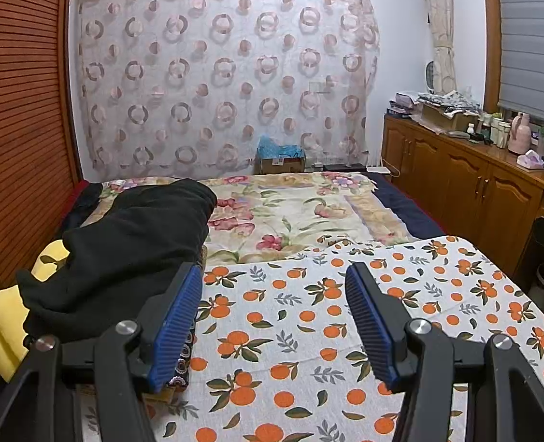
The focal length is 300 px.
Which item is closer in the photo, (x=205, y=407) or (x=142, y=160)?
(x=205, y=407)

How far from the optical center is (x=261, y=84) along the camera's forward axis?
1953 millimetres

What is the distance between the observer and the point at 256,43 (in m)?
1.80

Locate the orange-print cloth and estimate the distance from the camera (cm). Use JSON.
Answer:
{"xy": [302, 329], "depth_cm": 37.0}

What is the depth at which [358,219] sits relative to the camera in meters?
1.18

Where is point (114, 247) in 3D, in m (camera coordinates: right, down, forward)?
(-0.176, 0.033, 0.299)

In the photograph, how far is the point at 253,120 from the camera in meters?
2.07

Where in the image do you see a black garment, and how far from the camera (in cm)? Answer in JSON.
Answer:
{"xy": [132, 251], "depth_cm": 30.3}

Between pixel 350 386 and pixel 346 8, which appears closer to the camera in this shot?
pixel 350 386

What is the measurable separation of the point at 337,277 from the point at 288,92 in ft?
6.09

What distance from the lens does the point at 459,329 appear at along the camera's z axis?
0.34 m

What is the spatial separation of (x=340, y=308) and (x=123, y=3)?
7.349 ft

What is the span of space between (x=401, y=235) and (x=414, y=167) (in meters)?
1.14

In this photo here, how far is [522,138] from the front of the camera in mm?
1159

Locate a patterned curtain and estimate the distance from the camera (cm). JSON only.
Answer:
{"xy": [224, 74], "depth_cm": 187.0}

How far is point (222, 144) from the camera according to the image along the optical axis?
210.8 cm

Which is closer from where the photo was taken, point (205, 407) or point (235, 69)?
point (205, 407)

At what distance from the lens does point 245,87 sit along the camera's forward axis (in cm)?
194.6

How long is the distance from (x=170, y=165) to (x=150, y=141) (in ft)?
0.79

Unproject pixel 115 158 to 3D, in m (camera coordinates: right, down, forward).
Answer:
(-1.193, -0.449, 1.998)
